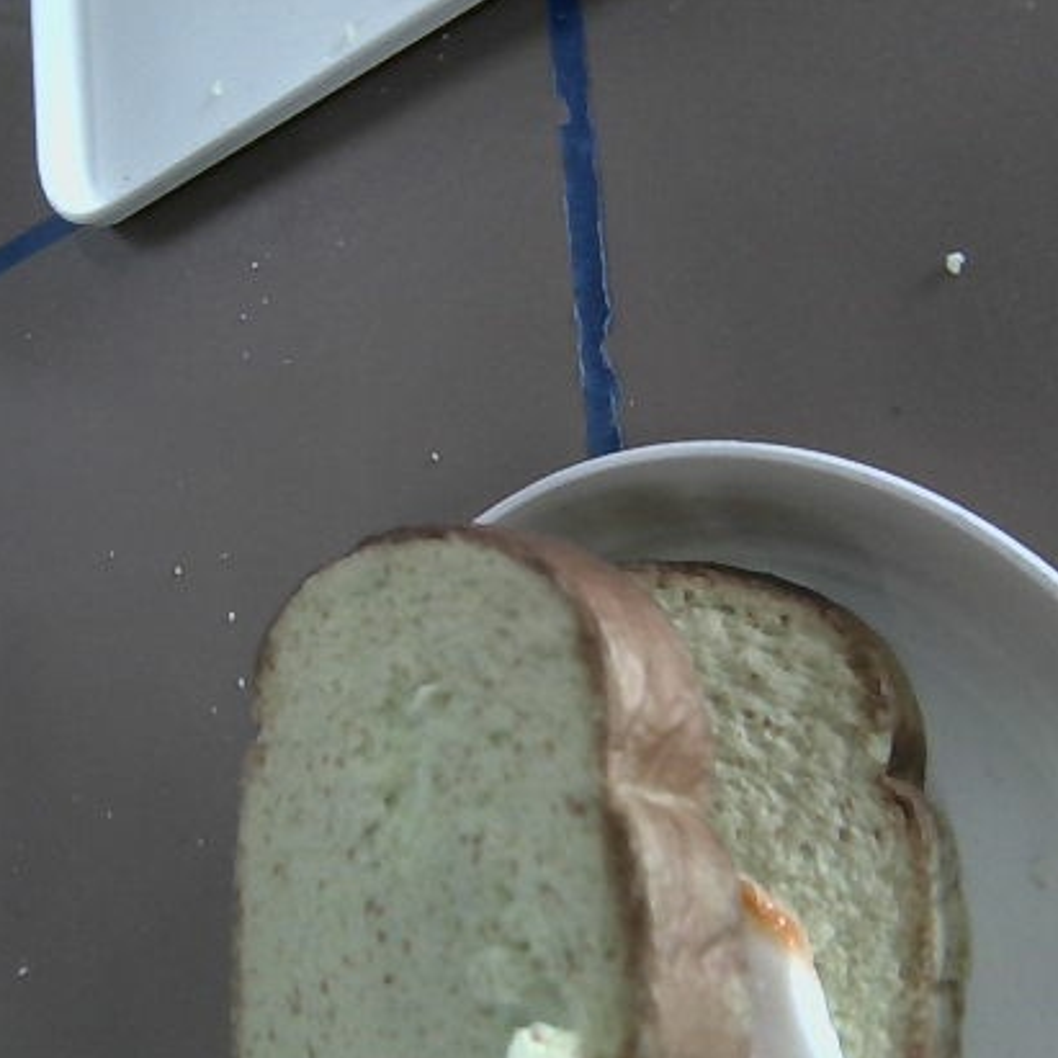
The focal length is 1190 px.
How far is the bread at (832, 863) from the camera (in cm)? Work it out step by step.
True size ≈ 3.2 cm
Edge pixels: (768, 885), (947, 826)
Apparent size = √((947 − 768)² + (885 − 826)²) = 188 px
Depth = focal length × true size / apparent size = 1190 × 3.2 / 188 = 20.3 cm
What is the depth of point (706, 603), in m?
0.214
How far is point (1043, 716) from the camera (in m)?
0.203
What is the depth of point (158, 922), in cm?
35.1
